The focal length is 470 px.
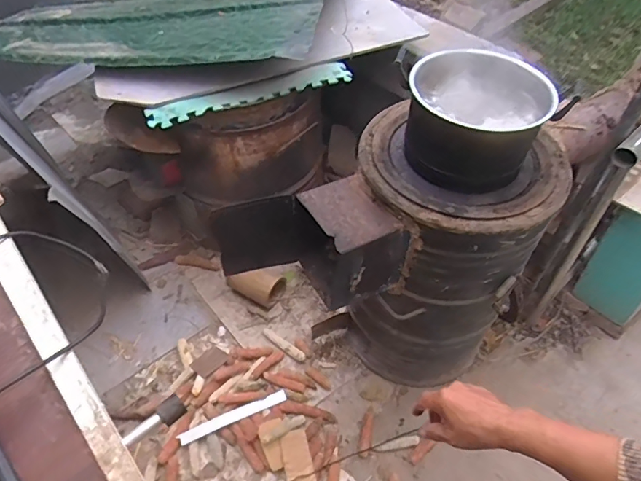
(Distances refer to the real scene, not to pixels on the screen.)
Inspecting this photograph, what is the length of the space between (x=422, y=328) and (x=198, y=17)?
1070mm

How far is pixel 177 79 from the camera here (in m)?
1.280

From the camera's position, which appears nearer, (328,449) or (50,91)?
(328,449)

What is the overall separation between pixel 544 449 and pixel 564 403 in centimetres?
111.2

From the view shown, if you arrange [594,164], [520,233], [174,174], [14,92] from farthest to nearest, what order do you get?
[14,92]
[174,174]
[594,164]
[520,233]

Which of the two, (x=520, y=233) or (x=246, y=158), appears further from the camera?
(x=246, y=158)

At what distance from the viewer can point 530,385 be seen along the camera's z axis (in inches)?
56.86

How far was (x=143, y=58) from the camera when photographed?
128.6 centimetres

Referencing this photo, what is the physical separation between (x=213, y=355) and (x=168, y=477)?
35.7cm

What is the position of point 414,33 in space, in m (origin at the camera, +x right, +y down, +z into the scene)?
(0.273, -0.605, 1.379)

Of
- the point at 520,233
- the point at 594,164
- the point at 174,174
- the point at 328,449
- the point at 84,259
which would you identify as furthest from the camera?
the point at 174,174

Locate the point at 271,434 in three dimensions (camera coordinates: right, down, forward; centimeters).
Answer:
(-13.8, 54.3, 132.2)

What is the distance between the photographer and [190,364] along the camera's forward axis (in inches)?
57.38

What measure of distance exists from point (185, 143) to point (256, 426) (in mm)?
833

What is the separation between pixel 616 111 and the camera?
1.149 meters

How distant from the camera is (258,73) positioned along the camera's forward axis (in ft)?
4.078

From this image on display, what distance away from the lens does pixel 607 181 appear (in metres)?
1.178

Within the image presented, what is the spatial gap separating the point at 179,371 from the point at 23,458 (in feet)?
3.201

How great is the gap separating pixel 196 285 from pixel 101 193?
745 millimetres

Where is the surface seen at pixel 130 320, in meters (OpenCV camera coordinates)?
(-0.650, 0.273, 1.619)

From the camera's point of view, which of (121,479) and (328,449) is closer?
(121,479)

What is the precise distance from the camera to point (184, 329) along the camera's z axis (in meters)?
1.587

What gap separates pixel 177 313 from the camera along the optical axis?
5.344 ft
